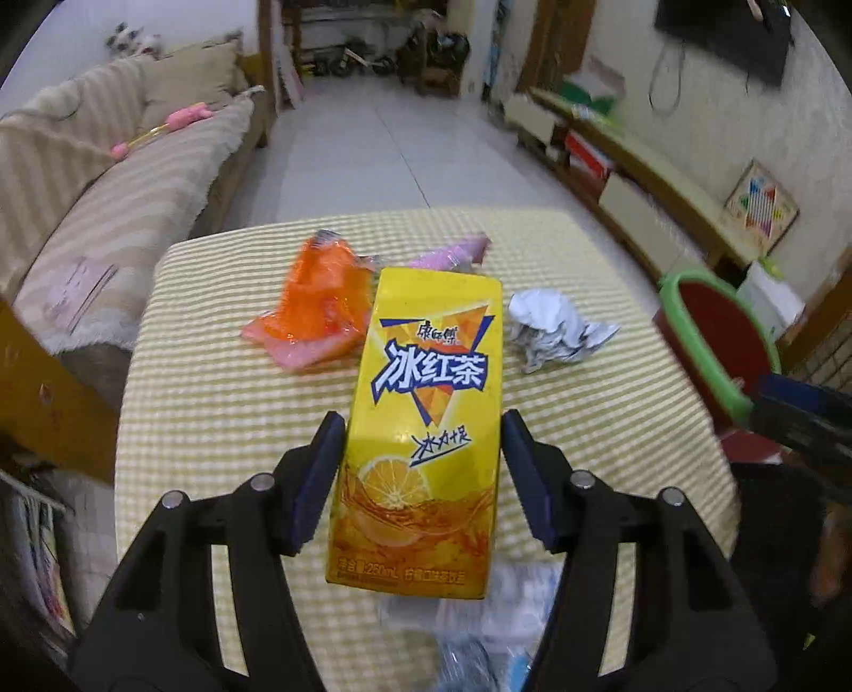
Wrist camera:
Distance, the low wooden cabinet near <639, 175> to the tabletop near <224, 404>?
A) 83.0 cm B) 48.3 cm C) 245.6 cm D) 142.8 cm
D
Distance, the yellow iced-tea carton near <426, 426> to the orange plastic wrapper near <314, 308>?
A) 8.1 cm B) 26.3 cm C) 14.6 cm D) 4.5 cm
C
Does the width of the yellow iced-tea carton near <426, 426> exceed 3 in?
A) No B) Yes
A
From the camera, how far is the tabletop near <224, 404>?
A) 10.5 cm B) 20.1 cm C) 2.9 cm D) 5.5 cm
B
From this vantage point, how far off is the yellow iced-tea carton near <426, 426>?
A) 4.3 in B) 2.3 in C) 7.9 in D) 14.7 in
A
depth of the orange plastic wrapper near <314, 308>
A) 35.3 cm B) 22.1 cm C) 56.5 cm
B
